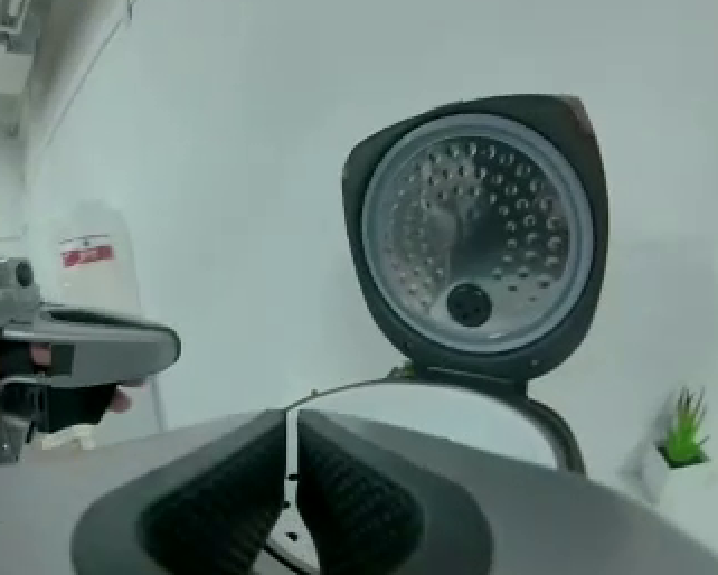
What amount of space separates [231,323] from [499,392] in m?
0.657

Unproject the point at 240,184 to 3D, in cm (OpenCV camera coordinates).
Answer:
(-26.5, -23.2, 70.5)

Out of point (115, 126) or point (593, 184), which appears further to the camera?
point (115, 126)

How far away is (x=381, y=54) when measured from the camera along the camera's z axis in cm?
47.8

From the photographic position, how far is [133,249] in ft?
3.539

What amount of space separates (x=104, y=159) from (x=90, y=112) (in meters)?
0.372

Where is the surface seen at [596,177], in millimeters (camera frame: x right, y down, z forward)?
(188, -78, 237)

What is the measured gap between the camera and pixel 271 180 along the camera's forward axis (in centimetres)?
65.1

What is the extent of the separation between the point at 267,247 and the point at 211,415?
24.02 inches

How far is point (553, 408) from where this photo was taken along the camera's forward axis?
45.8cm

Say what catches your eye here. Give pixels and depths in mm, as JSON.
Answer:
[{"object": "lid", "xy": [475, 233], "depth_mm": 328}]

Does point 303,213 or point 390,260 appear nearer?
point 390,260

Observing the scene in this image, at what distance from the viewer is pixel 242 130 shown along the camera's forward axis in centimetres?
66.8

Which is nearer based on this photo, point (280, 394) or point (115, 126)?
point (280, 394)

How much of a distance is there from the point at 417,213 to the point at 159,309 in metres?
1.008

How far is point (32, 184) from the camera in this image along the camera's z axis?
95.07 inches

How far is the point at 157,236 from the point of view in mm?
954

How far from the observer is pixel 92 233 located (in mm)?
982
